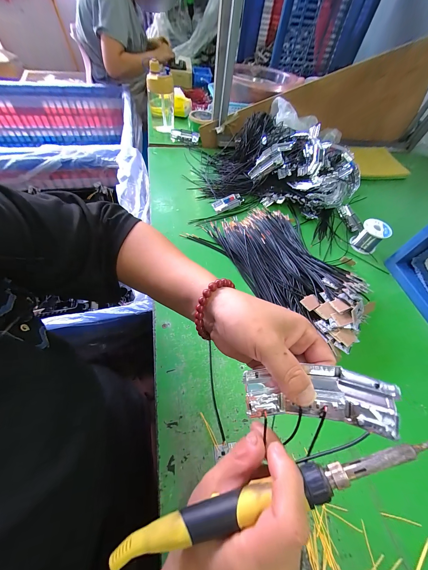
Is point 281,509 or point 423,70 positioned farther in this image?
point 423,70

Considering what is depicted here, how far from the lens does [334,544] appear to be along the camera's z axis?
26.8 centimetres

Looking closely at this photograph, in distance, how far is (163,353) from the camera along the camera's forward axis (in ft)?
1.225

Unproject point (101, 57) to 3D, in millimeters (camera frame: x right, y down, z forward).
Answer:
(-564, -1141, 1105)

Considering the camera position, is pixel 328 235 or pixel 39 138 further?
pixel 39 138

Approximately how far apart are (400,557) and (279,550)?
31.8 cm

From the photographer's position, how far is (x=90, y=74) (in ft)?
3.943

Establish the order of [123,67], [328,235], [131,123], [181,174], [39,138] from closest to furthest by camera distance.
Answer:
1. [328,235]
2. [181,174]
3. [131,123]
4. [123,67]
5. [39,138]

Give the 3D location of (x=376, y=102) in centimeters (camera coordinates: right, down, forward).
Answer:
(56.6, -63.7, 76.7)

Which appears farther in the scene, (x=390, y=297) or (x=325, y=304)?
(x=390, y=297)

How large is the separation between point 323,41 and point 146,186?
0.993 meters

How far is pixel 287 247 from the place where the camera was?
1.683 feet

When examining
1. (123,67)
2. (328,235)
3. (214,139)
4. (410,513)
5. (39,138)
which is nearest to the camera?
(410,513)

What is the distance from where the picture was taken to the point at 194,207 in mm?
588

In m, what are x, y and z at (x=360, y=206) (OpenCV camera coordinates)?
(0.451, -0.244, 0.681)

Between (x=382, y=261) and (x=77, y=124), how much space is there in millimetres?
1627

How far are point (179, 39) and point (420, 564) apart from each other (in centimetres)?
210.9

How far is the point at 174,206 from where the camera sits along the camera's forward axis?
0.586m

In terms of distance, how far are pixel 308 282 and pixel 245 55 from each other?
4.706 feet

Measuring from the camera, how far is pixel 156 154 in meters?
0.727

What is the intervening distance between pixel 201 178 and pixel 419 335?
2.143ft

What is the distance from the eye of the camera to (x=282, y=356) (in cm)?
16.1

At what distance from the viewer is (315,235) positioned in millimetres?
570
